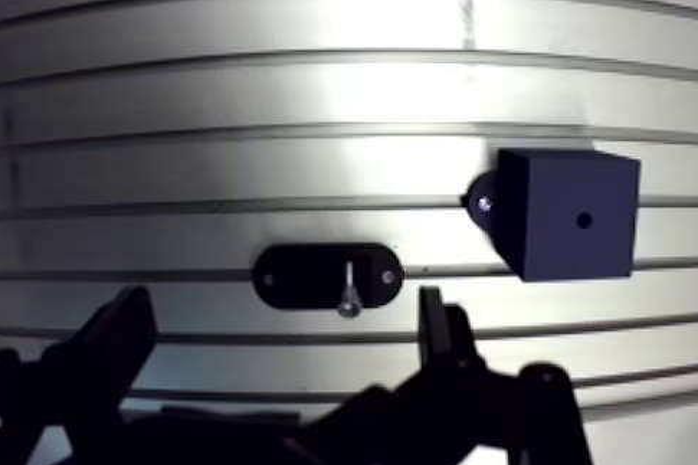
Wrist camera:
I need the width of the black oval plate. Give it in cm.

4.4 cm

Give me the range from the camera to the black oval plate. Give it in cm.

36.7 cm

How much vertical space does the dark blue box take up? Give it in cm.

7.0 cm

